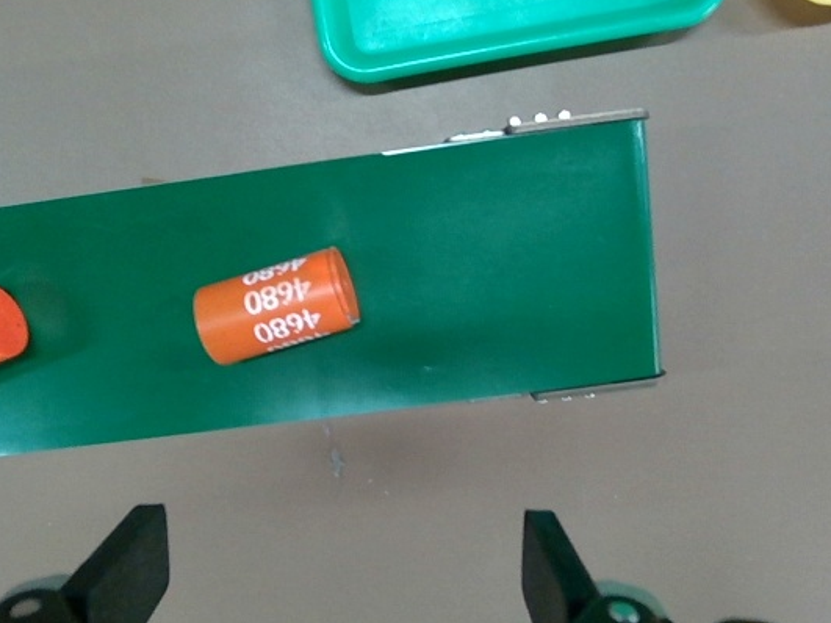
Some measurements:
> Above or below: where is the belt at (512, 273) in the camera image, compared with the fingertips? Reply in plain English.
In the camera image, the belt at (512, 273) is above the fingertips.
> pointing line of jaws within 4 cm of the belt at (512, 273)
nope
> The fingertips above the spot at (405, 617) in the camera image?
Yep.
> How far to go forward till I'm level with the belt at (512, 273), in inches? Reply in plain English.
The approach-axis offset between the TCP and the belt at (512, 273) is 7.5 in.
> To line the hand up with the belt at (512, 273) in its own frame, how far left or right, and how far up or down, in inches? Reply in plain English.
To line the gripper up with the belt at (512, 273) in its own frame, it should move 3.2 in to the right and 2.2 in up.
